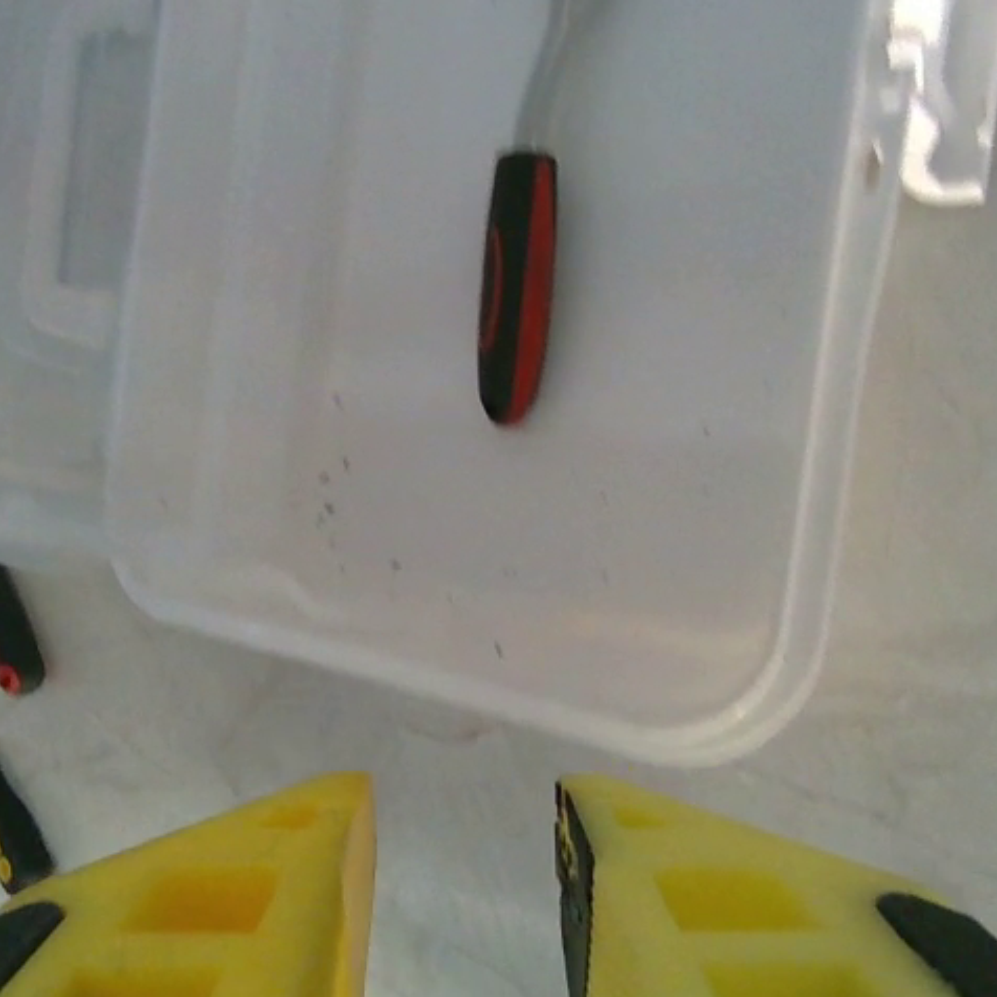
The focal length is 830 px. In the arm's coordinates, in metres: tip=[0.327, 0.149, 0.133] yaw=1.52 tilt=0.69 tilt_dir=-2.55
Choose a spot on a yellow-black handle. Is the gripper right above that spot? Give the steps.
Yellow-black handle: pixel (7, 828)
Spot straight below the gripper: (680, 681)
Offset right in the picture ≈ -0.244 m
Offset up in the picture ≈ -0.066 m
Picture right, in the arm's axes = (cos(yaw), sin(yaw)) = (cos(1.52), sin(1.52)) = (0.051, 0.999)
Picture up, in the arm's axes = (-sin(yaw), cos(yaw)) = (-0.999, 0.051)
Move = offset right × picture right + offset up × picture up = -0.244 × (0.051, 0.999) + (-0.066) × (-0.999, 0.051) = (0.053, -0.247) m
Goal = tip + move = (0.327, 0.149) + (0.053, -0.247) = (0.380, -0.098) m
Length of the move = √(0.053² + (-0.247)²) = 0.253 m
Lined up (within 0.02 m)? 0.253 ≥ 0.02, so no
